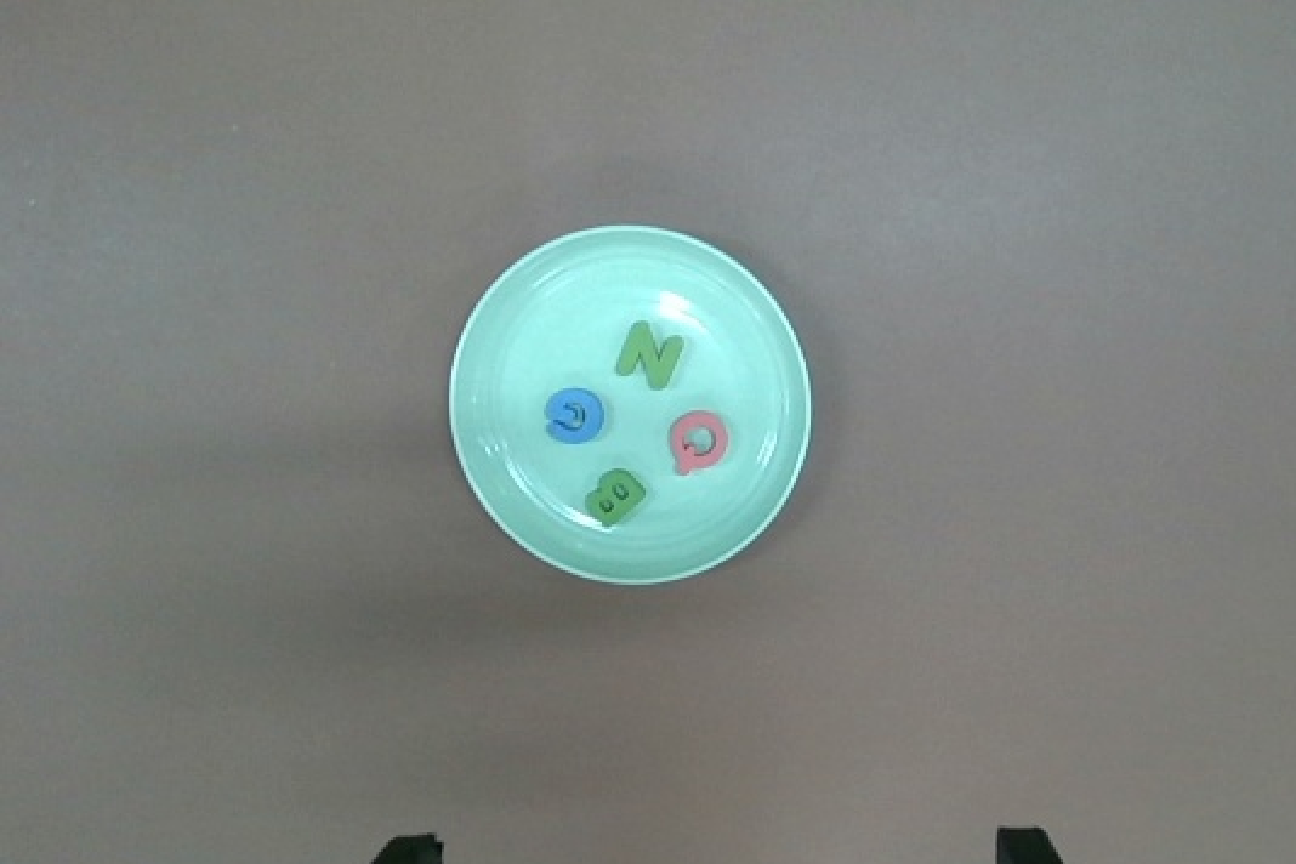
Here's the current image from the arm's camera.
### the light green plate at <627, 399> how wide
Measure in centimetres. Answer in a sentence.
The span of the light green plate at <627, 399> from edge to edge is 19.6 centimetres.

